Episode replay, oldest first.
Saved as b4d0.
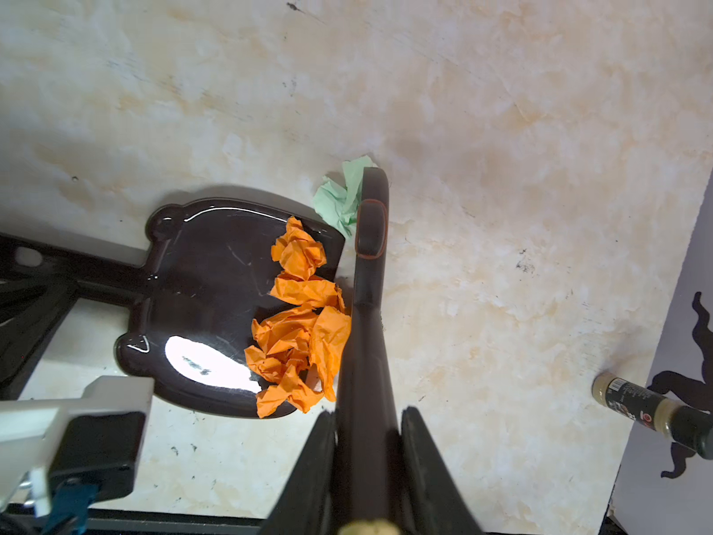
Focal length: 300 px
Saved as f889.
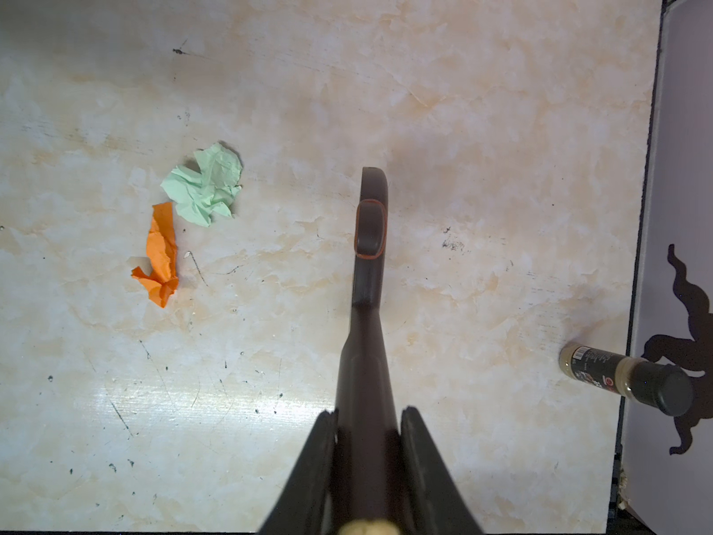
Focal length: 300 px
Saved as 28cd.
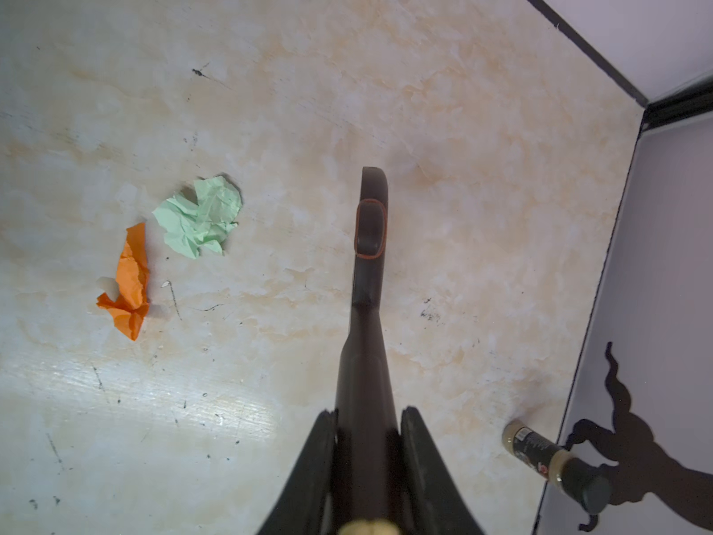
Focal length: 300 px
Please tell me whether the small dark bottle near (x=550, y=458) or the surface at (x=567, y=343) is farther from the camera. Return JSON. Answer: {"result": "surface at (x=567, y=343)"}
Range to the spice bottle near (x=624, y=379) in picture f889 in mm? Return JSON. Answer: {"result_mm": 282}
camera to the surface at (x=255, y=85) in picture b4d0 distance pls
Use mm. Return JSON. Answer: {"result_mm": 242}
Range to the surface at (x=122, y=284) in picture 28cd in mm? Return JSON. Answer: {"result_mm": 249}
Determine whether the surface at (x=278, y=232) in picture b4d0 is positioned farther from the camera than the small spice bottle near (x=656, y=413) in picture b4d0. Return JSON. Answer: {"result": false}
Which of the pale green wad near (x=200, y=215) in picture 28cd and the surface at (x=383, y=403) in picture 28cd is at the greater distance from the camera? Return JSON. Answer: {"result": "pale green wad near (x=200, y=215) in picture 28cd"}
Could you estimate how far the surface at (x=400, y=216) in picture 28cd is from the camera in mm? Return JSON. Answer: {"result_mm": 335}
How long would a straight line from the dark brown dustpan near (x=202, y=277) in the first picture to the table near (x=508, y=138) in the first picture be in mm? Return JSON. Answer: {"result_mm": 319}
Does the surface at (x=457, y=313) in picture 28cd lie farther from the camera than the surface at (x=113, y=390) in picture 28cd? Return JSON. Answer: {"result": true}
